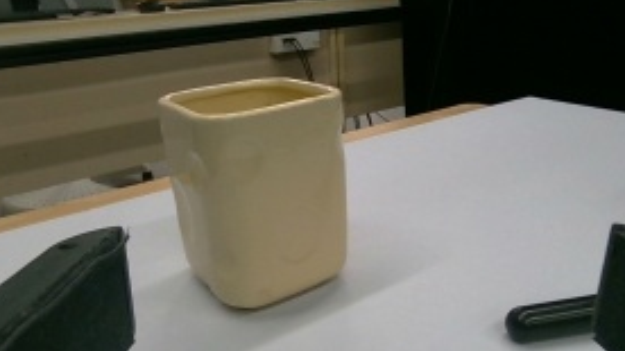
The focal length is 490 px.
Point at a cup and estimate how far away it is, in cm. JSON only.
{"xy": [250, 130], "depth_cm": 22.4}
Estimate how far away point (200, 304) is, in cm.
27.9
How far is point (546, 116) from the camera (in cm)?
59.7
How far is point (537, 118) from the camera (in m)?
0.586
